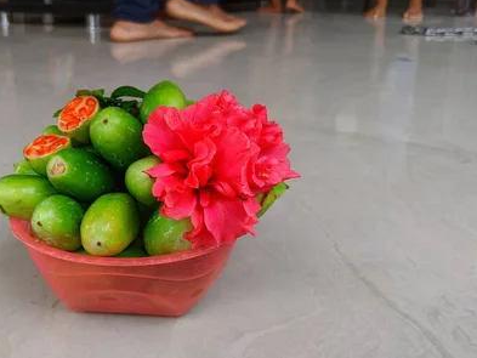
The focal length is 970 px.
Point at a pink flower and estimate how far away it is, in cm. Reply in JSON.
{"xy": [215, 165], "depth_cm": 60.8}
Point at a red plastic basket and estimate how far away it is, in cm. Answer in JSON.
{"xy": [125, 277], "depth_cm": 62.7}
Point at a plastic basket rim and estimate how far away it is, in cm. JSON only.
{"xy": [101, 261], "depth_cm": 61.4}
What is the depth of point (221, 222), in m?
0.603
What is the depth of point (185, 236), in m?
0.606
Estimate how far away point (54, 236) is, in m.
0.632
